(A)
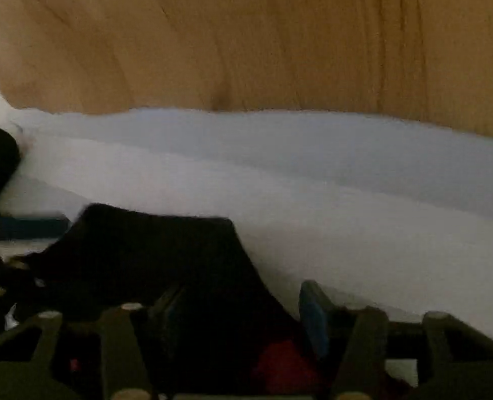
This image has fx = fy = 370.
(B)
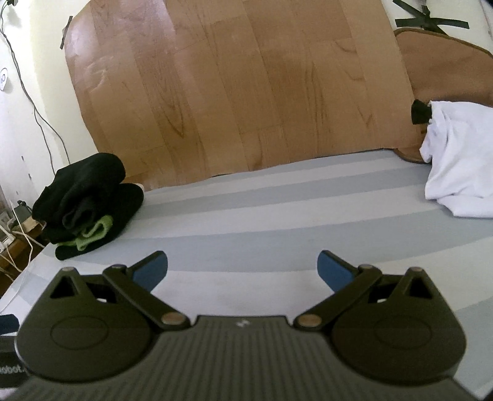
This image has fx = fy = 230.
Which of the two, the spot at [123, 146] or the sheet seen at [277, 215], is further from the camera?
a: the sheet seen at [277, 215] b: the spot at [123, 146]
b
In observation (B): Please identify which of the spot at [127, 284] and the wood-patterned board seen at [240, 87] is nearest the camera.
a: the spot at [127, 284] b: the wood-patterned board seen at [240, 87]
a
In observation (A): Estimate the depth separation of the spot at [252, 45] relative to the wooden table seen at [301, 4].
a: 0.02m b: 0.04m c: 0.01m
b
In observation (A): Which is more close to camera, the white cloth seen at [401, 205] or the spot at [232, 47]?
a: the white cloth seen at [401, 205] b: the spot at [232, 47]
a
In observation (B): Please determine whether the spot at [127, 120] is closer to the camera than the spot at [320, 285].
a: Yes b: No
b
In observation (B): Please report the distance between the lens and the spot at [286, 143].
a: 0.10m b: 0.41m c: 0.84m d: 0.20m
b
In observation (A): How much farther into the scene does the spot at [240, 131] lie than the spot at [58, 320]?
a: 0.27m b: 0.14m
b
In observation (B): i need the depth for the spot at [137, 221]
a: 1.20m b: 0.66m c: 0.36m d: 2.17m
c
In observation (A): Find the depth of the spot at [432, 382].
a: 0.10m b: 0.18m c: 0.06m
c
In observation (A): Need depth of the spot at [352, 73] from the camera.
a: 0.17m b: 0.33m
a
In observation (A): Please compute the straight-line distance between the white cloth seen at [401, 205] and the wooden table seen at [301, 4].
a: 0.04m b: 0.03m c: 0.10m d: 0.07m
c
